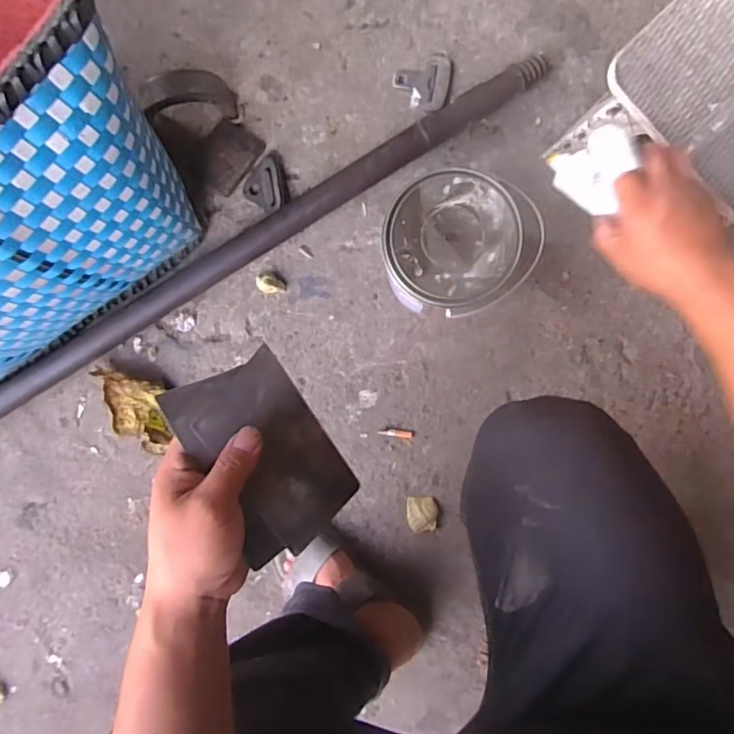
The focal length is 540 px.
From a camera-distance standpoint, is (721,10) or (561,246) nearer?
(721,10)

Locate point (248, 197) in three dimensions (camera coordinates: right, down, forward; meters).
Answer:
(-0.173, -0.247, 0.784)

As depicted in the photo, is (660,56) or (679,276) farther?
(660,56)

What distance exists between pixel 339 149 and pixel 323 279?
7.38 inches

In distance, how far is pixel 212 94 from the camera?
0.72m

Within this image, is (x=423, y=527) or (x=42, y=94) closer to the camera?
(x=42, y=94)

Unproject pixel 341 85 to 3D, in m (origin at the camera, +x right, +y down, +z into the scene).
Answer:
(-0.037, -0.401, 0.766)

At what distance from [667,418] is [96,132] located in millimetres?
777

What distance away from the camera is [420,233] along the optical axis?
23.73 inches

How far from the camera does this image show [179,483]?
1.073 feet

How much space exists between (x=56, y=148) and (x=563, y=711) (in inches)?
25.26

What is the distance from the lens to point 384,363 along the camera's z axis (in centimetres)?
76.6

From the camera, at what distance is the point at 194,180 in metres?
0.80

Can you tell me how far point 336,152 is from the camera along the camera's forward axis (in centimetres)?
77.4

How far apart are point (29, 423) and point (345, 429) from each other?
490 mm

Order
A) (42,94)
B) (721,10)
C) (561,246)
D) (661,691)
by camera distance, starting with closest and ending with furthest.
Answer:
1. (661,691)
2. (42,94)
3. (721,10)
4. (561,246)

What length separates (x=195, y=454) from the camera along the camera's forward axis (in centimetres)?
34.3

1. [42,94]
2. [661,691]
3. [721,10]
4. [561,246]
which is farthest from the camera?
[561,246]

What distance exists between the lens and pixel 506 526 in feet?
1.51

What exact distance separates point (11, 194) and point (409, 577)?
2.205 ft

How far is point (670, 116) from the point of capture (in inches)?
20.38

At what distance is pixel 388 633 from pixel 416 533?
133mm

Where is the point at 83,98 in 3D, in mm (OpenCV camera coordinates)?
(-256, -243, 485)
